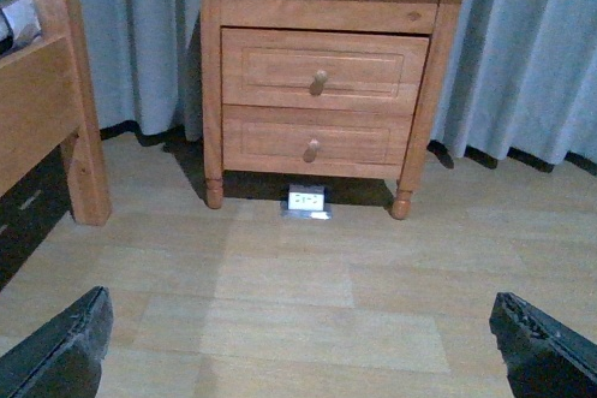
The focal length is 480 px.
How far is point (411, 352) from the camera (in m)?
0.743
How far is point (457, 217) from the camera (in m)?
1.089
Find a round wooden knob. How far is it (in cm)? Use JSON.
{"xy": [314, 146], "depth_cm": 95.7}
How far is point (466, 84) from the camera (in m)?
1.174
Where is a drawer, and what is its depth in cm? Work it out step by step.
Pixel: (296, 69)
Endpoints: (222, 63), (420, 77)
Size in pixels = √((420 − 222)² + (77 − 63)²) = 198 px
Actual size ≈ 36.5 cm
Depth = focal length × actual size ÷ size in pixels = 480 × 36.5 ÷ 198 = 88.5 cm
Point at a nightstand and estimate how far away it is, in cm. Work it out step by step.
Pixel: (324, 57)
Endpoints: (203, 77), (439, 91)
Size in pixels = √((439 − 203)² + (91 − 77)²) = 236 px
Actual size ≈ 44.1 cm
Depth = focal length × actual size ÷ size in pixels = 480 × 44.1 ÷ 236 = 89.7 cm
